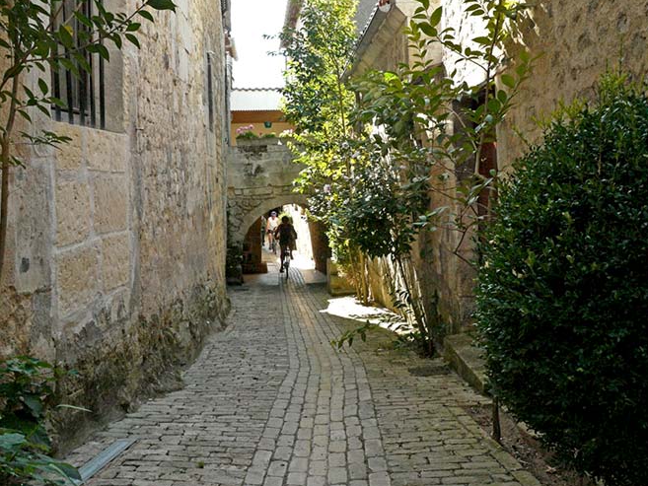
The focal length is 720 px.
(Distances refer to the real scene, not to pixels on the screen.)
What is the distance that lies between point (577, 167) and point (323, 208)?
9919 mm

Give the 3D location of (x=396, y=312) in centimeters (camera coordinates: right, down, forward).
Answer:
(107, 104, 1073)

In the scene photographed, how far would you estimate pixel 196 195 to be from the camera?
29.1 ft

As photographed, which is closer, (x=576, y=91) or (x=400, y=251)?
(x=576, y=91)

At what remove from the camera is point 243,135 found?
19702mm

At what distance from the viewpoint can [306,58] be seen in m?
15.5

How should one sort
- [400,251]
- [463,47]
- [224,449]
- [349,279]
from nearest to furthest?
[224,449] → [463,47] → [400,251] → [349,279]

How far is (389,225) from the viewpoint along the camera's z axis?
25.7 ft

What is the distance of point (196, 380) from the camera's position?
6.58 meters

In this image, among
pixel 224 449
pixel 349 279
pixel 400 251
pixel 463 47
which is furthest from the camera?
pixel 349 279

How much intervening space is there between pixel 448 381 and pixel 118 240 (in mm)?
2999

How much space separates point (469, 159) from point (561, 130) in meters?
4.39

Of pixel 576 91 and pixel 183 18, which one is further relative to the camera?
pixel 183 18

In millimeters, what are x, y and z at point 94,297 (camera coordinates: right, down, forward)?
(-1467, 346, 4623)

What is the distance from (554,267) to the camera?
2.61 metres

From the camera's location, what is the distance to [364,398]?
18.8 feet

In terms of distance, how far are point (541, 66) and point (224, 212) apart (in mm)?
10330

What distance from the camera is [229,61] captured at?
22.7 metres

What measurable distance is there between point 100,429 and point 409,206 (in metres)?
4.15

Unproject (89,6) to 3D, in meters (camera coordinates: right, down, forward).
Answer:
(-1.65, -1.67, 5.09)

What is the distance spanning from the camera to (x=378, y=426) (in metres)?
4.84

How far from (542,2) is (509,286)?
109 inches

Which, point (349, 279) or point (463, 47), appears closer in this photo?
point (463, 47)
